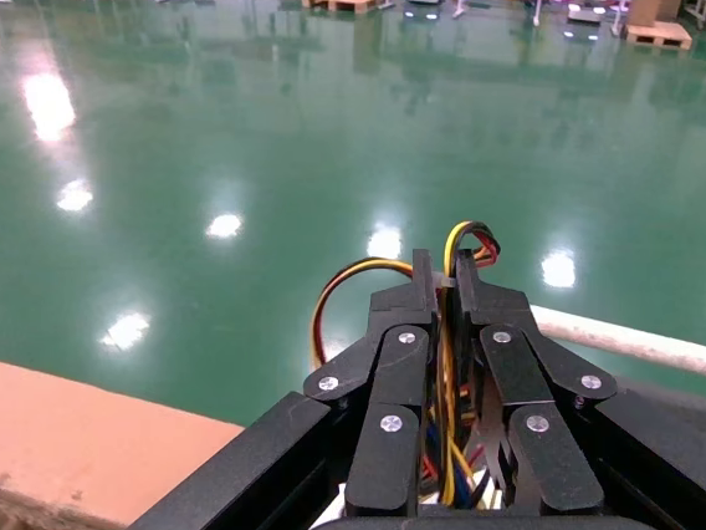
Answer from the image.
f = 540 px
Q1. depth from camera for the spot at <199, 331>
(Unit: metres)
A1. roughly 1.85 meters

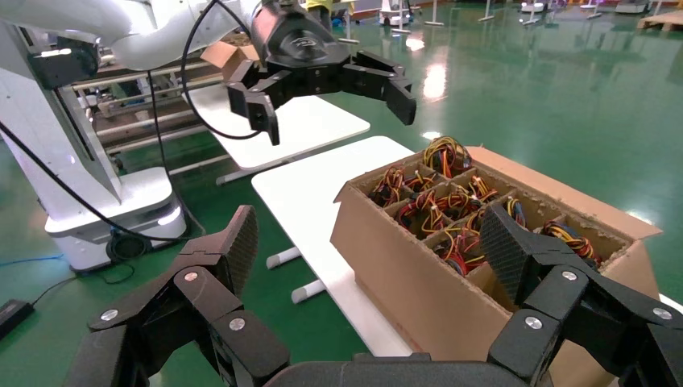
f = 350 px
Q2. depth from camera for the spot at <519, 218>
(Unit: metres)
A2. roughly 0.58 meters

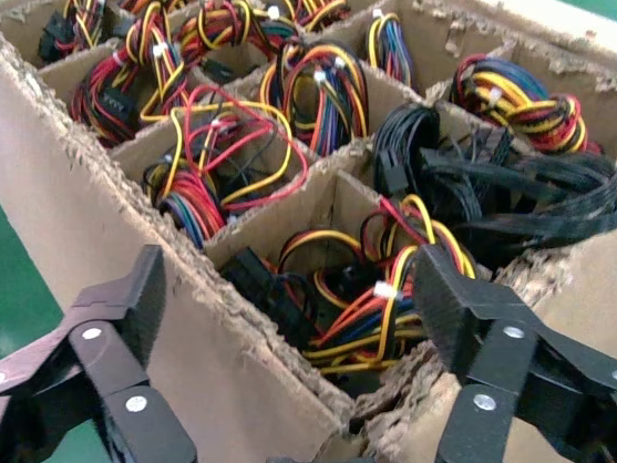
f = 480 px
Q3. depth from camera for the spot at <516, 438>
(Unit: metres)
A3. roughly 0.19 meters

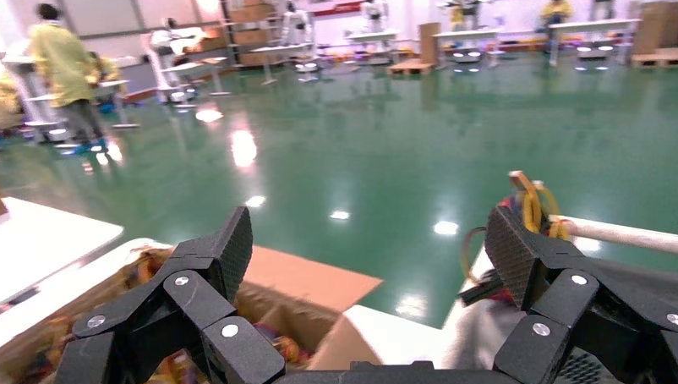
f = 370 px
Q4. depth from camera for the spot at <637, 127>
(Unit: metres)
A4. roughly 3.52 meters

